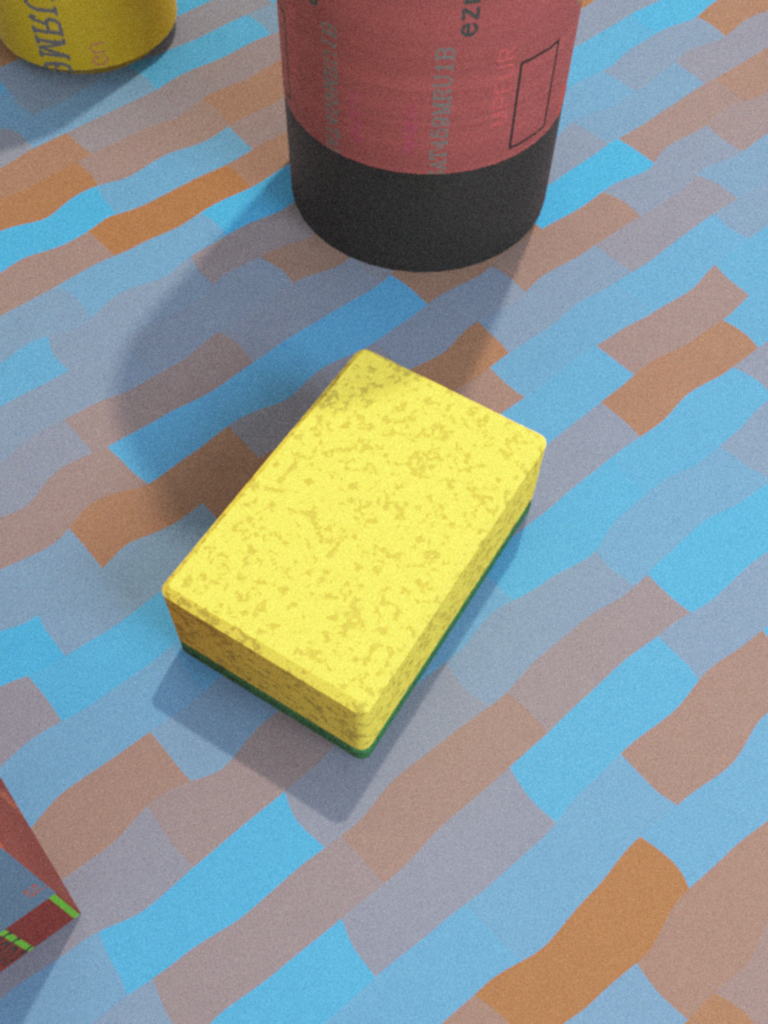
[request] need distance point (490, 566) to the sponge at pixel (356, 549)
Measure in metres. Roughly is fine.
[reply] 0.05 meters
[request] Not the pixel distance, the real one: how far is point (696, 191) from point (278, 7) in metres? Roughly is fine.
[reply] 0.15 meters
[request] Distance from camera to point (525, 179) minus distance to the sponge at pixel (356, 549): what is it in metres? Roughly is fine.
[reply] 0.08 meters
